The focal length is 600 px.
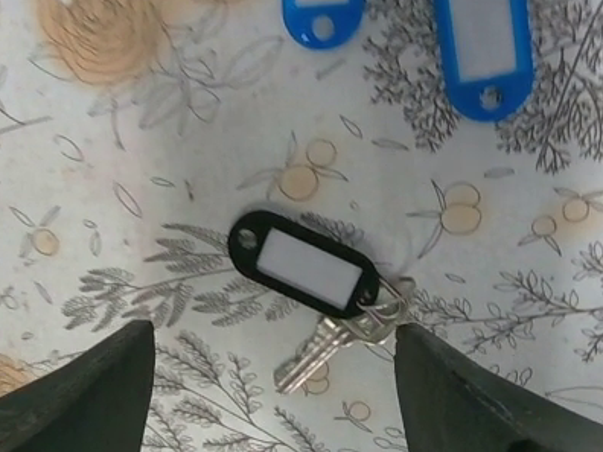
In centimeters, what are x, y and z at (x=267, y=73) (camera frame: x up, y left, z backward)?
(4.3, 1.0, -17.1)

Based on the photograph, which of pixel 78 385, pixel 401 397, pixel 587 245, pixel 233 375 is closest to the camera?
pixel 78 385

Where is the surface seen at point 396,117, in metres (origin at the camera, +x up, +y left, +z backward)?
(0.030, -0.026, -0.168)

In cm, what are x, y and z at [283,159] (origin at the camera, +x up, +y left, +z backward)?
(1.9, 0.5, -17.6)

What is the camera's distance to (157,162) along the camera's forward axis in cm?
18.2

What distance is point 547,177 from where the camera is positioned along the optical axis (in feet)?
0.539

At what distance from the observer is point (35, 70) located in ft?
0.599

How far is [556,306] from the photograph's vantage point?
171 mm

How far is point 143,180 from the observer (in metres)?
0.184

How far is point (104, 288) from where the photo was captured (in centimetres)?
19.5

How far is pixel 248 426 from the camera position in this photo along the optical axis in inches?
7.78

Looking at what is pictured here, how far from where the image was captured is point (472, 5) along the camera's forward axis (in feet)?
0.508

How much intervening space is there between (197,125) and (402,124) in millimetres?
60

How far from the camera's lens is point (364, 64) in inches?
6.54

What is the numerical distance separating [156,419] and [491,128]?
144mm

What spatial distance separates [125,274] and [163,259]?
1.5 cm

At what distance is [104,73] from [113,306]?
75 mm

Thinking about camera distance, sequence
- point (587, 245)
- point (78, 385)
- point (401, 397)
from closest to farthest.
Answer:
point (78, 385), point (401, 397), point (587, 245)

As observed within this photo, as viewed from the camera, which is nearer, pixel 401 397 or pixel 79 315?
pixel 401 397

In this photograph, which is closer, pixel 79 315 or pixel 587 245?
pixel 587 245

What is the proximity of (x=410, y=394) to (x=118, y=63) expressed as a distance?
0.125m

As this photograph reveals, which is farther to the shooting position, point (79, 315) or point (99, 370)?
point (79, 315)

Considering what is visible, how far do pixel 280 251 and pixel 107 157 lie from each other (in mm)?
62
